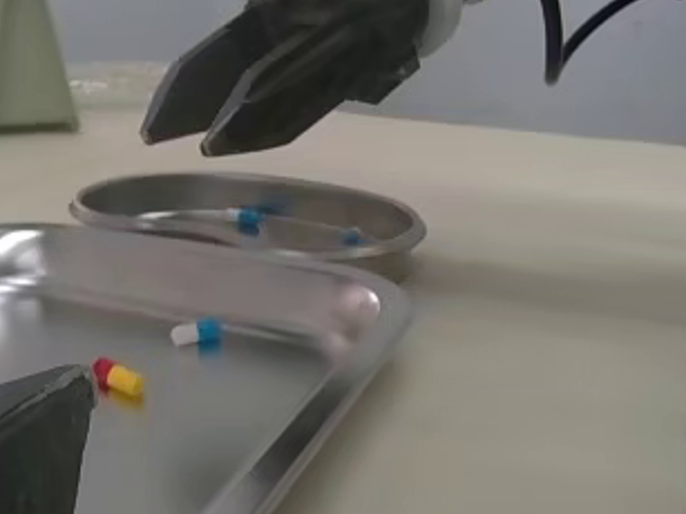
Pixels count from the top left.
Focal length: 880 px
How far is the spot at pixel 343,231 from me, looking through this camera in mm?

441 millimeters.

How far from the camera would you say the spot at pixel 255,313 is in mm?

341 millimeters.

Distance of the spot at pixel 7,52 from the lens in mm?

669 millimeters.

Please compute the straight-line distance between the spot at pixel 7,52 and the spot at pixel 291,363. Answer in mm.

463 millimeters.

For this image, determine the depth of the spot at pixel 291,363. Answer in mm.

319 millimeters.

What is the distance between the camera and the spot at pixel 474,336 in mm?

342 millimeters.

Would the spot at pixel 135,293 be more than 540 millimeters from the camera in this shot?

No.

